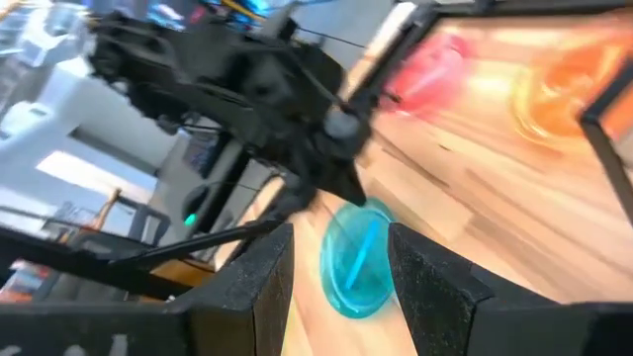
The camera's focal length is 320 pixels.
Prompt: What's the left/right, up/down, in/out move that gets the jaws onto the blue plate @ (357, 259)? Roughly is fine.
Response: right by 5 centimeters, down by 20 centimeters and forward by 28 centimeters

